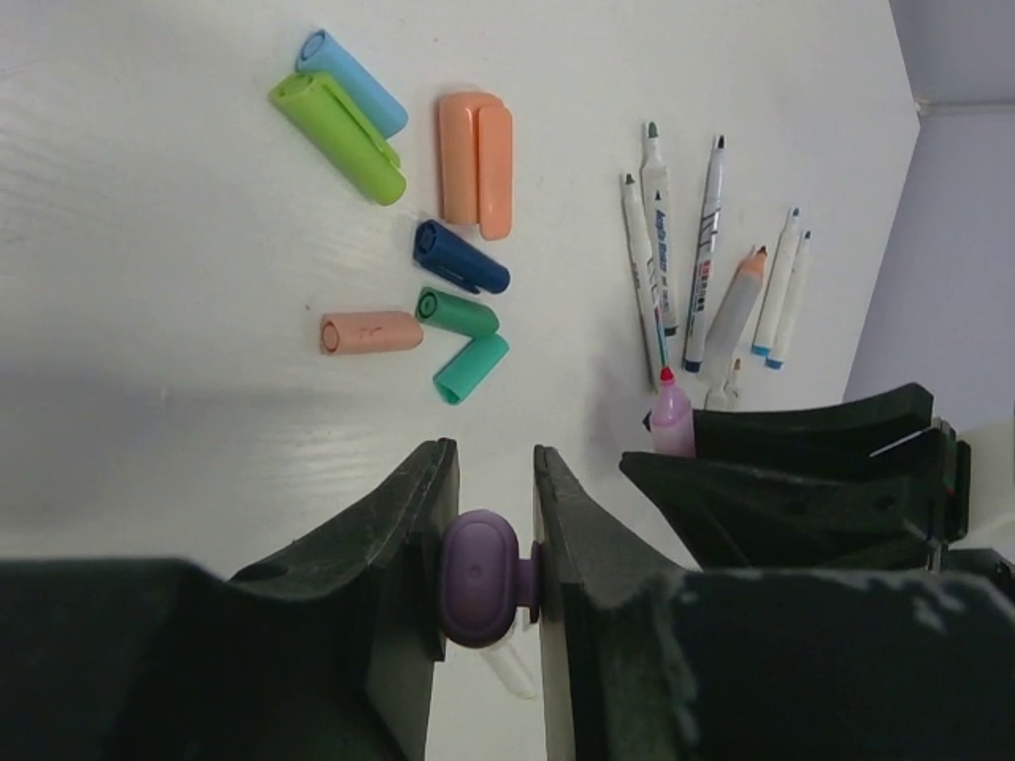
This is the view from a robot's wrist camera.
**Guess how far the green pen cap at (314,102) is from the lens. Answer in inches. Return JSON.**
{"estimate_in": 6.1}

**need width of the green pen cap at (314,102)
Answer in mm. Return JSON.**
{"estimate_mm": 14}

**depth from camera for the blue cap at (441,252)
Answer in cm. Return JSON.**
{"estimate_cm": 19.8}

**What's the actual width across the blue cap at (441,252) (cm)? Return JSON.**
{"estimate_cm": 1.4}

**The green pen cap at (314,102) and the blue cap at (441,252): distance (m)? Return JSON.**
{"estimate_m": 0.059}

